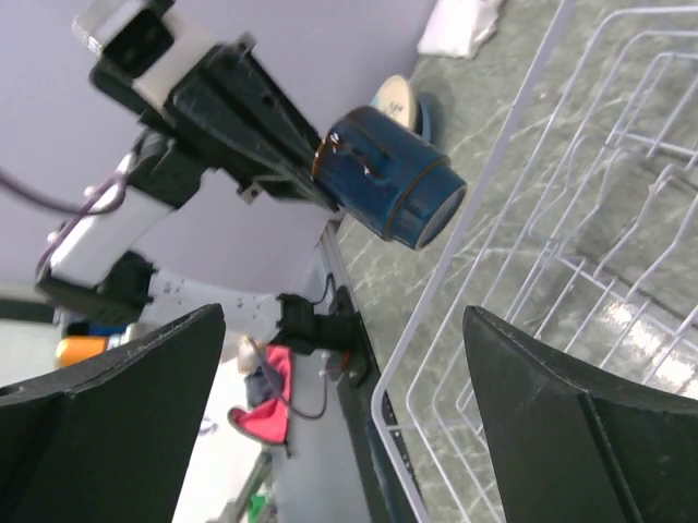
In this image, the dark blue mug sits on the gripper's right.
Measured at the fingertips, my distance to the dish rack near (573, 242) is 319 millimetres.
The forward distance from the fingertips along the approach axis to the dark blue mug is 106 millimetres.
